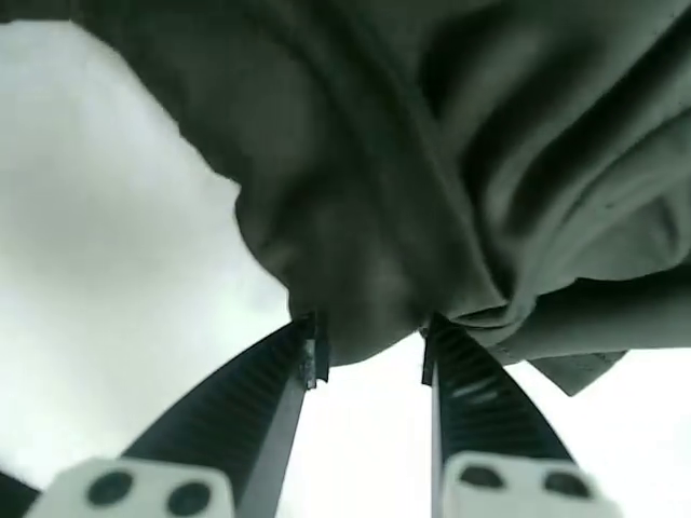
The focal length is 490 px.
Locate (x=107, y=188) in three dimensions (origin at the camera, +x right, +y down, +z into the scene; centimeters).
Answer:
(-7.6, -2.2, 14.8)

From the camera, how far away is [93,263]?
0.531 ft

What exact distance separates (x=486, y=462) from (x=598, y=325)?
78mm

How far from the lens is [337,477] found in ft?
0.691

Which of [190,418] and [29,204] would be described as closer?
[190,418]

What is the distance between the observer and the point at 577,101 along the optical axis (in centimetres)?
11.5

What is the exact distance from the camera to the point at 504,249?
0.420 ft

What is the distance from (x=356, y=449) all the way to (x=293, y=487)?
1.51 inches

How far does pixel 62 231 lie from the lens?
15.6 centimetres

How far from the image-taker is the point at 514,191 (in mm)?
125

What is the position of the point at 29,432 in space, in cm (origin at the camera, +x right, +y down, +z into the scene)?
(-13.8, 7.3, 20.5)

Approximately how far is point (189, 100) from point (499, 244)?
0.291ft

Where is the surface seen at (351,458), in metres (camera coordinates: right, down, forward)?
(-0.002, 0.083, 0.204)

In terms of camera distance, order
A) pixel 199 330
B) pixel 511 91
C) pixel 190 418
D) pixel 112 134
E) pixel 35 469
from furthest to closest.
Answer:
pixel 35 469, pixel 199 330, pixel 112 134, pixel 511 91, pixel 190 418

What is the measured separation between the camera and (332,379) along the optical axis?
7.19 inches

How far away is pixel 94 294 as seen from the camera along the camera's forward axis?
16.8 centimetres

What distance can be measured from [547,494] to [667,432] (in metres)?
0.153

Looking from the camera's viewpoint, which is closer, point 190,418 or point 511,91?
point 190,418

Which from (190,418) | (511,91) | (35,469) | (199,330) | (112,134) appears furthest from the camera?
(35,469)

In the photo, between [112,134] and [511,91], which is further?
[112,134]

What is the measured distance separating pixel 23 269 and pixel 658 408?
0.758 feet

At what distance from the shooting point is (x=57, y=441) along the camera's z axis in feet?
0.681

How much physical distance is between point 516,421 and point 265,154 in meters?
0.089
